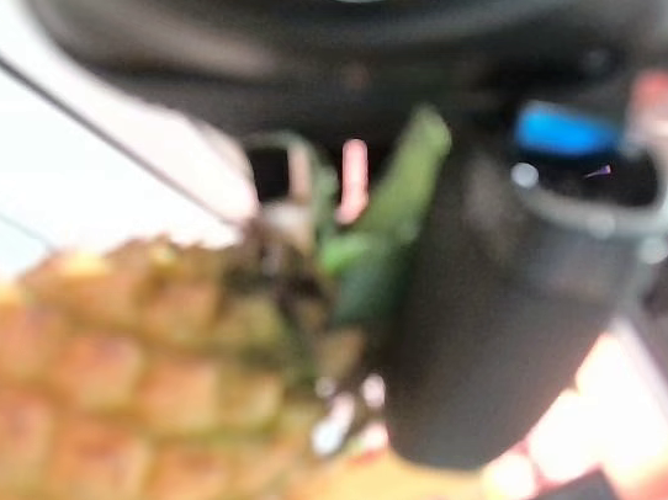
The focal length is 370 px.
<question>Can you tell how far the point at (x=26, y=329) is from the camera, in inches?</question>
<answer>Around 2.2 in.</answer>
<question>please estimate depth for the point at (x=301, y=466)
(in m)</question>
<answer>Around 0.067 m.</answer>
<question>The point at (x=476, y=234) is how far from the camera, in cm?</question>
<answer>Around 4.3 cm.</answer>
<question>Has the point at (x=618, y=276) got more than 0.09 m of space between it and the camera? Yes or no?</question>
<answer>No.</answer>
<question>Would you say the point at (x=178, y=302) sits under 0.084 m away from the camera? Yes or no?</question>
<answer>Yes.</answer>
